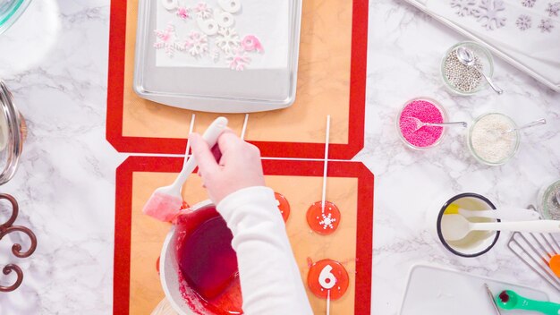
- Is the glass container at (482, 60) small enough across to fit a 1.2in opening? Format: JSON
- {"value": false}
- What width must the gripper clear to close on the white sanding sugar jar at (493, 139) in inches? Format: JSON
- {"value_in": 2.7}
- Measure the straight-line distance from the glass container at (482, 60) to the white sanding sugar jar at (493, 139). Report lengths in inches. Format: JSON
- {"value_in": 4.2}
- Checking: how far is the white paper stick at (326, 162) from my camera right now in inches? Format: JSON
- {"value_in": 38.5}
